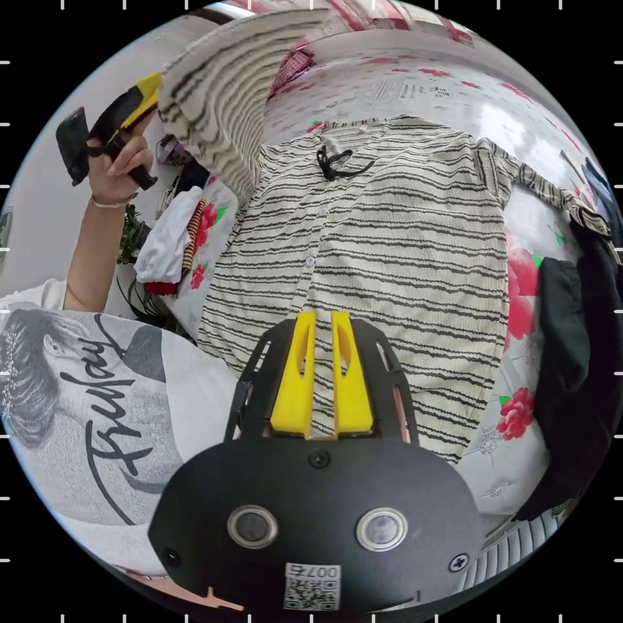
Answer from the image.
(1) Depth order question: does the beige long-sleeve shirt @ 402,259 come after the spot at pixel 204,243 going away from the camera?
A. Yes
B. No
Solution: B
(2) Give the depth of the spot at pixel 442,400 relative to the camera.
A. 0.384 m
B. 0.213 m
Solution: B
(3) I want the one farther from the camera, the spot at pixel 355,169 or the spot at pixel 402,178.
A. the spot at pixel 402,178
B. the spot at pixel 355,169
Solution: B
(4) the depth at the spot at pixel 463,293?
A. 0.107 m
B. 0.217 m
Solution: B
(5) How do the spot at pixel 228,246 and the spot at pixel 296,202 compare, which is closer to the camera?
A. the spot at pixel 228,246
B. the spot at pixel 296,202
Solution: B
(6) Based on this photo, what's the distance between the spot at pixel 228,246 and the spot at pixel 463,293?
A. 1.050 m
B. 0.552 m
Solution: B
